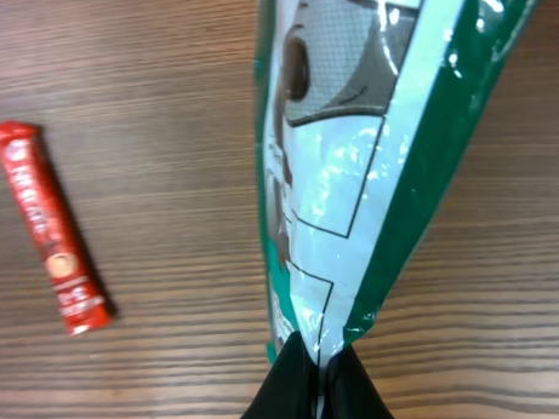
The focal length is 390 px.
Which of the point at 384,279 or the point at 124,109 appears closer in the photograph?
the point at 384,279

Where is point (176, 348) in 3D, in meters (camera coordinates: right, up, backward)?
(-0.073, -0.100, -0.291)

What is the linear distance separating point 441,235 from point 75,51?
0.276 meters

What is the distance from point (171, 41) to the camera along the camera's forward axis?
26.7 cm

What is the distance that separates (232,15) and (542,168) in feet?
0.732

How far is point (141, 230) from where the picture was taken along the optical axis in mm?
285

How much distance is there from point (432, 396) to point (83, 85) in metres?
0.322

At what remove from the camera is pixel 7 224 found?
303 mm

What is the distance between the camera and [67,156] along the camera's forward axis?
28.9 cm

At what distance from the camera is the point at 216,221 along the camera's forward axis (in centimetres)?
27.5

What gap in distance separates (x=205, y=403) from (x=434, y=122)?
293mm

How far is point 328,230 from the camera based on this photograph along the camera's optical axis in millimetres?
68

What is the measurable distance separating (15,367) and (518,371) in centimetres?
36.5

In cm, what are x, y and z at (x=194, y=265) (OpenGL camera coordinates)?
(-5.8, -3.9, -28.1)

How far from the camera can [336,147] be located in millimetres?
60

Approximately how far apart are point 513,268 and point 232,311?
0.630 ft

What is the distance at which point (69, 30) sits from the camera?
0.279 meters

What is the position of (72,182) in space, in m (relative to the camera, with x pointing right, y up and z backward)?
(-0.144, 0.019, -0.291)

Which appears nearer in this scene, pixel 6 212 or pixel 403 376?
pixel 403 376

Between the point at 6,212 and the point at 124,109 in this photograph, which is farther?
the point at 6,212

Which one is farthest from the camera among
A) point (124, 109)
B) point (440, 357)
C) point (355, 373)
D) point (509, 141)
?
point (124, 109)

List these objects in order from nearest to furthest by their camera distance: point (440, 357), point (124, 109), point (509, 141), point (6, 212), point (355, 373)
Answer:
point (355, 373)
point (509, 141)
point (440, 357)
point (124, 109)
point (6, 212)

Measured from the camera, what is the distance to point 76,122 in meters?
0.285
